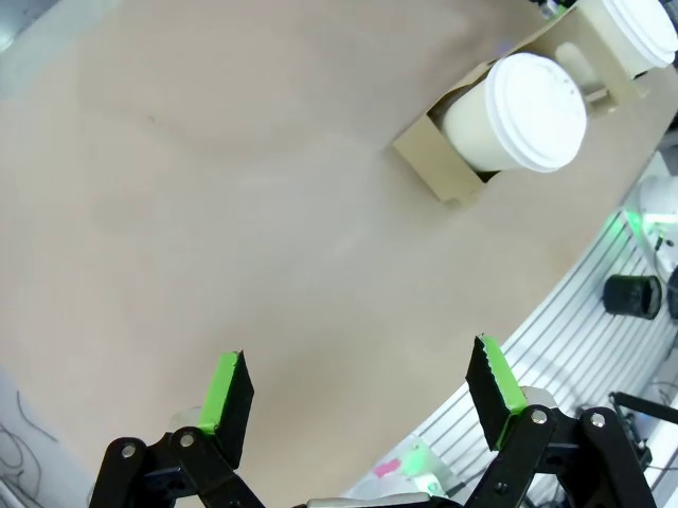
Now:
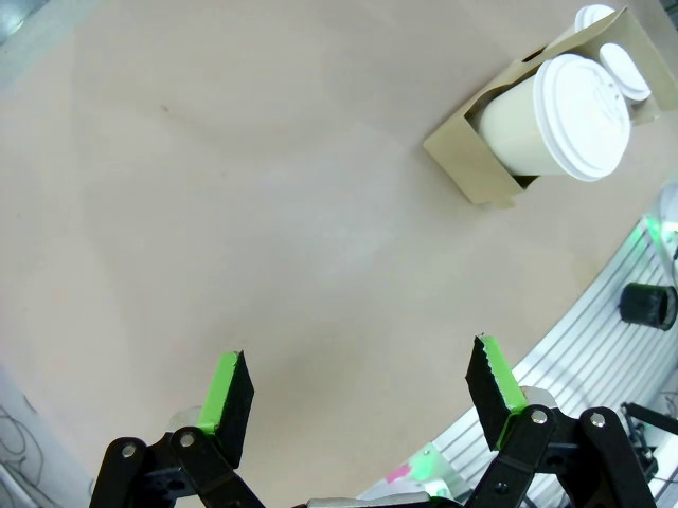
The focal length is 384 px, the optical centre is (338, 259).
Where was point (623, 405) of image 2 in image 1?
[611, 395]
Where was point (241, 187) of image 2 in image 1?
[223, 195]
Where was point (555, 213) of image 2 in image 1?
[527, 208]
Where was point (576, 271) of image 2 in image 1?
[552, 263]
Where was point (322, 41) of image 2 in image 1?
[296, 55]
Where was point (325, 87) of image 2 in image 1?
[300, 98]
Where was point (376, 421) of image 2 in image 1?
[361, 414]
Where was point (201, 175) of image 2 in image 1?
[186, 185]
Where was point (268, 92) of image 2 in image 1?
[246, 105]
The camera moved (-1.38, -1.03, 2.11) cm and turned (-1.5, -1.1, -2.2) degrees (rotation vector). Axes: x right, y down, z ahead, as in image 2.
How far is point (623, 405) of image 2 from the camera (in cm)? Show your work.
Match in image 1: (611, 395)
Lens distortion: too large to triangulate
Depth by eye ≈ 49.9 cm
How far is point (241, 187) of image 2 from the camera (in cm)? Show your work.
Match in image 1: (223, 195)
Lens distortion: small
With the camera's turn undone = (223, 195) rotated by (1.5, 1.1, 2.2) degrees = (233, 181)
Shift in x = 233 - 241 = -8 px, too small to triangulate
Depth by eye ≈ 34.3 cm
